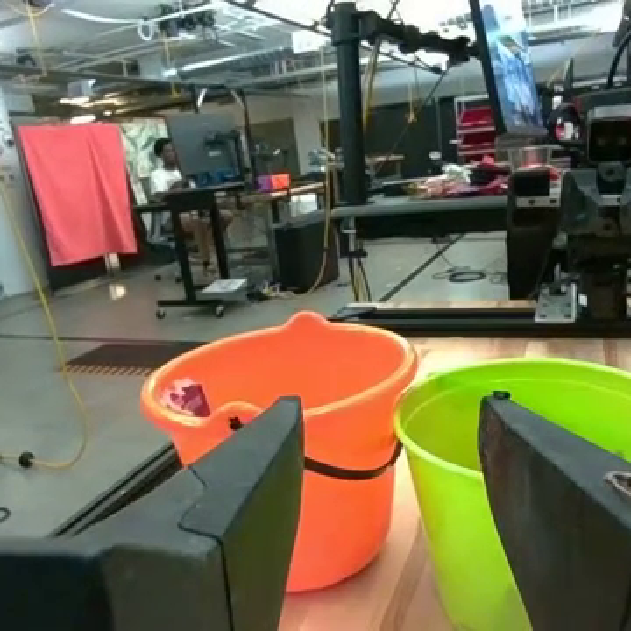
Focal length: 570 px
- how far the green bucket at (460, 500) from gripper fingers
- About 17 cm.
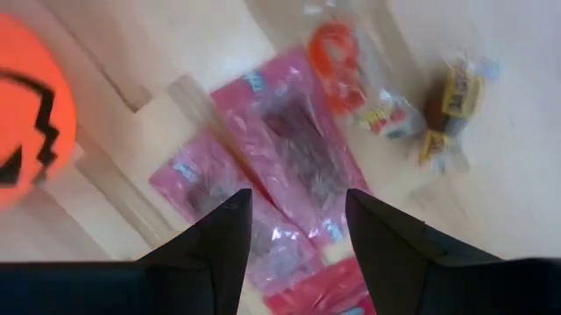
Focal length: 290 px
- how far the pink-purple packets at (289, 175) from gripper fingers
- About 6 cm.
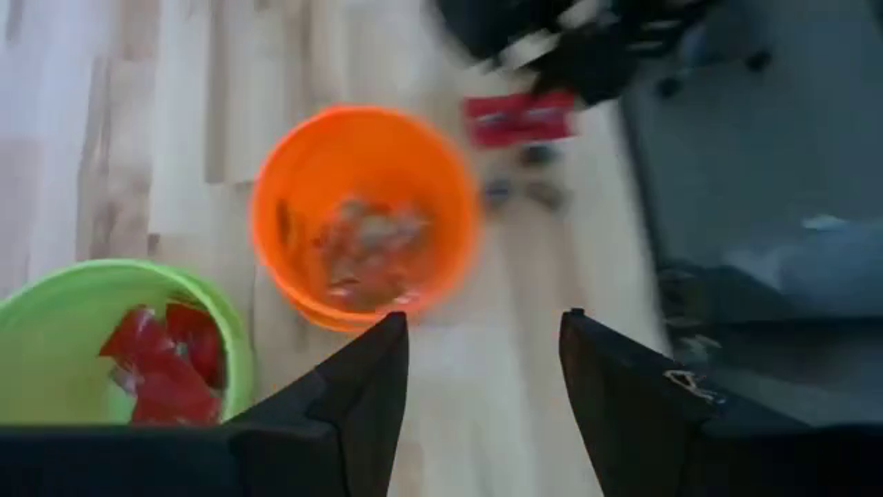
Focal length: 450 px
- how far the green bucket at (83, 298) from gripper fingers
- About 30 cm.
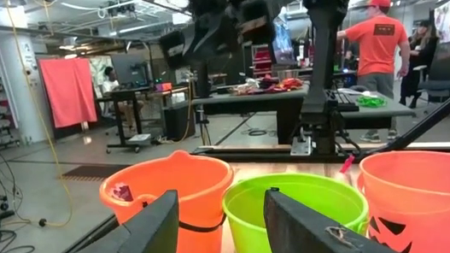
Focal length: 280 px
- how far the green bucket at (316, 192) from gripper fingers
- About 28 cm.
